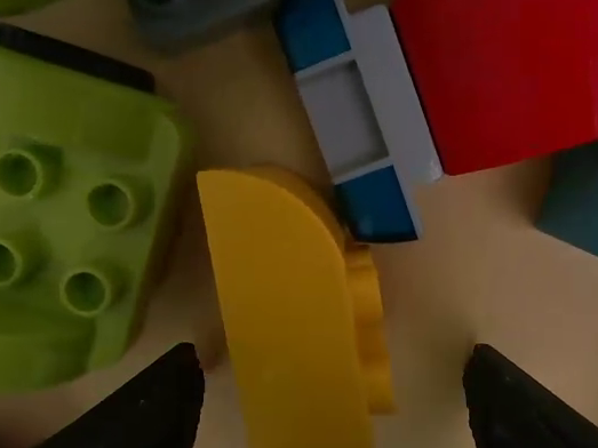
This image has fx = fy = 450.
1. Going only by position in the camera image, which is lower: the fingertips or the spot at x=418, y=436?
the spot at x=418, y=436
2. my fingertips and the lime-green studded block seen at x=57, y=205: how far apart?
6.2 cm
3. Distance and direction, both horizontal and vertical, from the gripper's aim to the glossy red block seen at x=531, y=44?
2.9 cm right; 6.6 cm up
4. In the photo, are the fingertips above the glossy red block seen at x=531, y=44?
no
